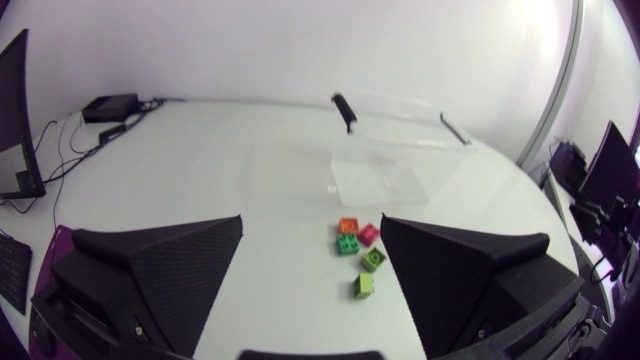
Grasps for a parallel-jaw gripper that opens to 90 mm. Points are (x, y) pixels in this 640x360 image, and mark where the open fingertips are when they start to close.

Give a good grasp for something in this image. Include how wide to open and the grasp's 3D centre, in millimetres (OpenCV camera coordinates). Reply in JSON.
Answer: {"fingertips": [[348, 287], [375, 287]], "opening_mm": 44, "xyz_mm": [79, 192, 306]}

